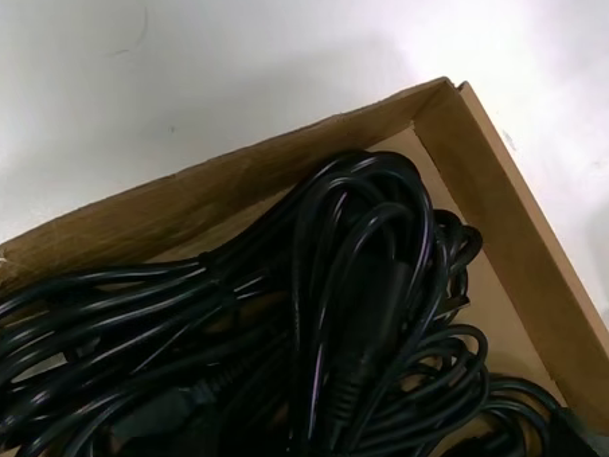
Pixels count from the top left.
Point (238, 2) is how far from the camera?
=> 0.269m.
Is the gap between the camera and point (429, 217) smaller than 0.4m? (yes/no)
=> Yes.
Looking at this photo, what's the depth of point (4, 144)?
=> 0.245m.
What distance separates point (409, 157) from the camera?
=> 0.263m.
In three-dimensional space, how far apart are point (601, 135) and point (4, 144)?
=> 0.304m.
